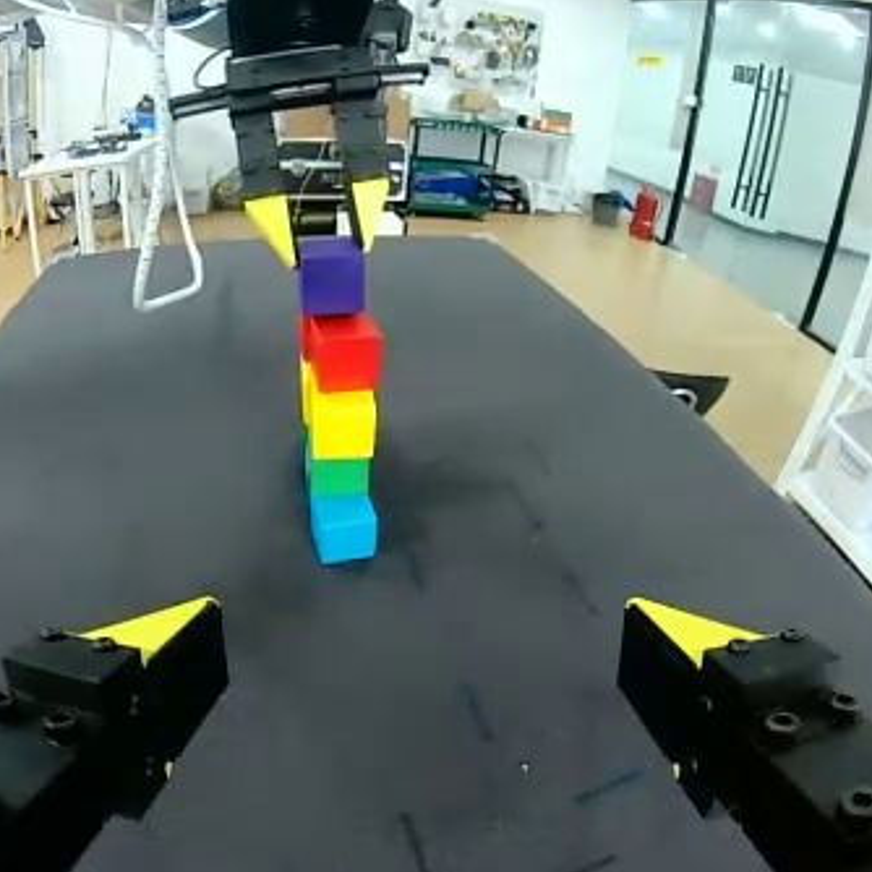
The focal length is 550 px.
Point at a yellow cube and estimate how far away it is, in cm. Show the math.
Location: (340, 419)
Opposite edges: (342, 392), (342, 458)
Size in the image = 458 − 392 = 66 px
True size ≈ 3.3 cm
Distance = focal length × true size / size in the image = 550 × 3.3 / 66 = 27.5 cm
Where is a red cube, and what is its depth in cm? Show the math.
Location: (340, 343)
Opposite edges: (341, 317), (345, 390)
Size in the image = √((345 − 341)² + (390 − 317)²) = 73 px
True size ≈ 3.5 cm
Distance = focal length × true size / size in the image = 550 × 3.5 / 73 = 26.4 cm
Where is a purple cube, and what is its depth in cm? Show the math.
Location: (330, 262)
Opposite edges: (331, 238), (331, 314)
Size in the image = 314 − 238 = 76 px
True size ≈ 3.7 cm
Distance = focal length × true size / size in the image = 550 × 3.7 / 76 = 26.8 cm
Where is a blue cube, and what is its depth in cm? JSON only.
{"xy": [340, 518], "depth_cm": 27.7}
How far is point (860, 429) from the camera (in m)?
1.203
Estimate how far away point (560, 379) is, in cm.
49.3
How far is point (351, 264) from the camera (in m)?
0.251
